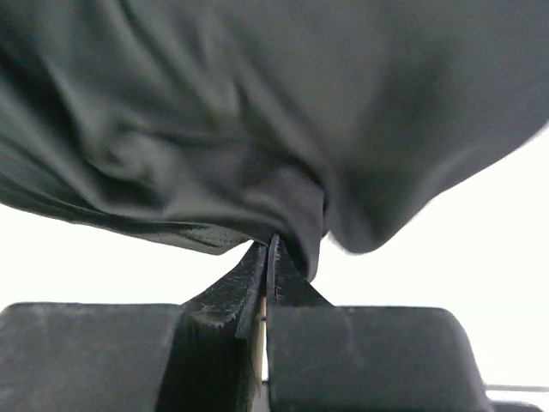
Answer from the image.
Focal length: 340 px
Input: Where along the depth axis is the spot at (230, 69), counting from the camera? No need to be exact.
Output: 150 millimeters.
Input: How far off is the spot at (80, 64) from the spot at (434, 390)? No need to be exact.
Output: Straight line: 181 millimeters.
Input: Determine whether the spot at (74, 127) is positioned at a distance of less than 70 millimeters from the camera. Yes or no?
Output: No
Input: Estimate how far from the lens the spot at (515, 179) is. No need to be exact.
Output: The spot at (515, 179) sits about 199 millimeters away.
Input: The spot at (184, 72) — depth? No need to be exact.
Output: About 152 millimeters.
Input: How far off is the spot at (80, 64) from whoever took this picture? No need to be exact.
Output: 153 millimeters.
